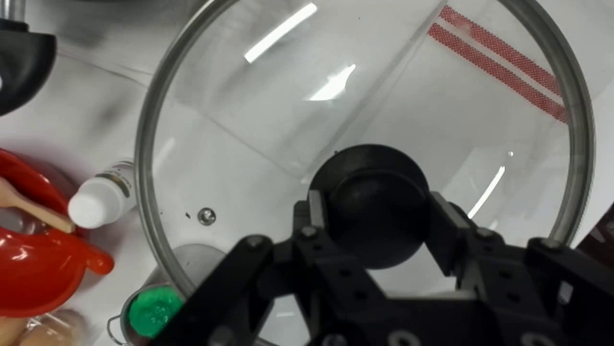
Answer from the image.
(1) the white bottle located at (98, 202) vs the black pot handle located at (24, 67), which is further away
Solution: the white bottle
(2) Depth of the point at (451, 322) from the viewer, in m? Roughly is fine.
Solution: 0.09 m
(3) What's nearer the camera in this picture, the point at (180, 321) or the point at (143, 134)?
Solution: the point at (180, 321)
(4) distance camera the point at (419, 19)
Measure in m. Roughly is fine.
Solution: 0.27 m
